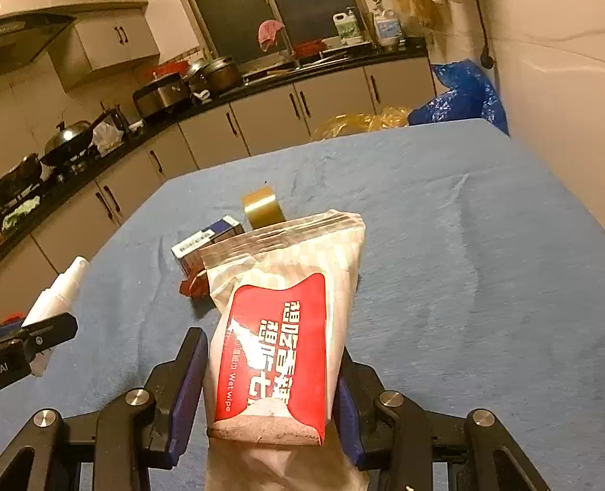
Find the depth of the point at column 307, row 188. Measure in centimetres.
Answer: 44.1 centimetres
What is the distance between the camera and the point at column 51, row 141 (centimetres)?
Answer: 115.2 centimetres
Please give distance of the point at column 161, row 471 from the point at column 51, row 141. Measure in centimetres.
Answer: 165.1 centimetres
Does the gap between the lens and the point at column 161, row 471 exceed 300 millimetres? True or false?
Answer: false
